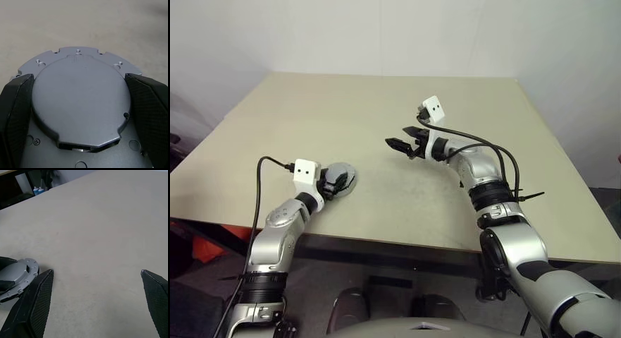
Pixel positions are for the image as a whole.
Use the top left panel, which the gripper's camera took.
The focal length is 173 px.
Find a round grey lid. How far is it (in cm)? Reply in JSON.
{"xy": [78, 98], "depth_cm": 8.4}
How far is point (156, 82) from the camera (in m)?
0.08
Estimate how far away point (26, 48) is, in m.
0.15
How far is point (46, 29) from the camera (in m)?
0.18
